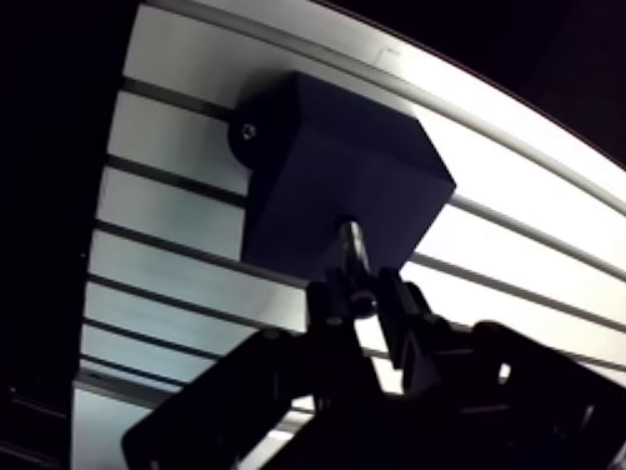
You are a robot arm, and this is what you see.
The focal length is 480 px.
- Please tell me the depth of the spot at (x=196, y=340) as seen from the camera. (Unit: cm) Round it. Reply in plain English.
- The spot at (x=196, y=340) lies at roughly 36 cm from the camera.
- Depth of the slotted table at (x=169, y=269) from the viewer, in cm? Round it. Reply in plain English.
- Measured from the camera, the slotted table at (x=169, y=269) is 31 cm away.
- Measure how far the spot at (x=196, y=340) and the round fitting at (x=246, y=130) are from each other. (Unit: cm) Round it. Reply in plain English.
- The distance of the spot at (x=196, y=340) from the round fitting at (x=246, y=130) is about 19 cm.
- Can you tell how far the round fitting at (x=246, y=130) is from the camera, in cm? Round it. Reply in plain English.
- The distance between the lens and the round fitting at (x=246, y=130) is 24 cm.
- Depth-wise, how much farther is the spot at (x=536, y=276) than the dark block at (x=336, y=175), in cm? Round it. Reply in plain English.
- The depth offset of the spot at (x=536, y=276) relative to the dark block at (x=336, y=175) is 14 cm.
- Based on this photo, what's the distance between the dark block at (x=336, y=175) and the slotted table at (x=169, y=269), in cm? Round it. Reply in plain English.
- From the dark block at (x=336, y=175) to the slotted table at (x=169, y=269) it is 17 cm.
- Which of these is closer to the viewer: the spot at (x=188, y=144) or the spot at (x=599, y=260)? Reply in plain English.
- Comparing the spot at (x=188, y=144) and the spot at (x=599, y=260), the smaller distance from the camera belongs to the spot at (x=188, y=144).
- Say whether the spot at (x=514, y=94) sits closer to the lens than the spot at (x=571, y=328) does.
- Yes.
